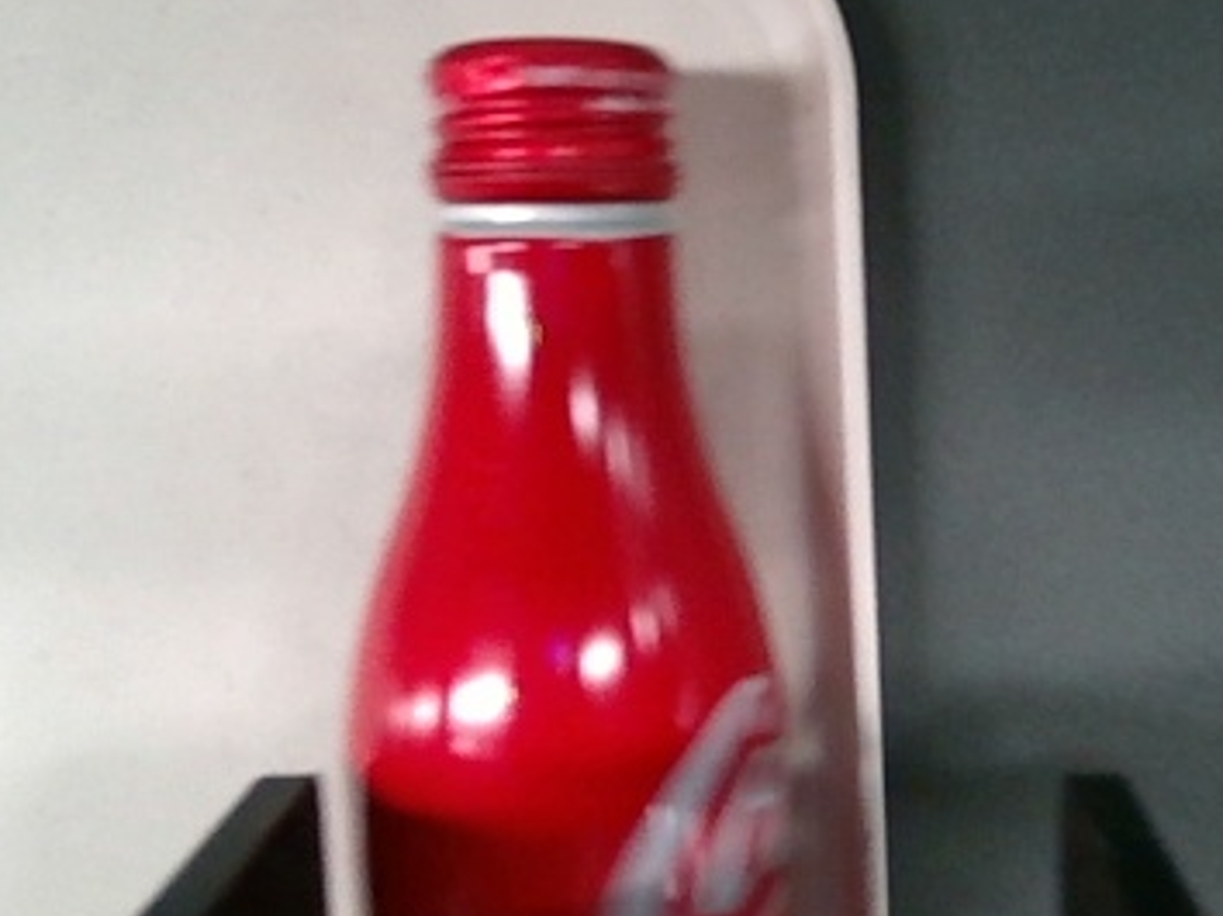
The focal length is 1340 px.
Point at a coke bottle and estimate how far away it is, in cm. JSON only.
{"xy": [564, 679], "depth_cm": 13.6}
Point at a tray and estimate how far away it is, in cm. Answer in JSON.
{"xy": [36, 212], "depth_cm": 18.7}
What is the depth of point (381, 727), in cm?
14.2
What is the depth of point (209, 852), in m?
0.123
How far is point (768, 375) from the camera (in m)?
0.183
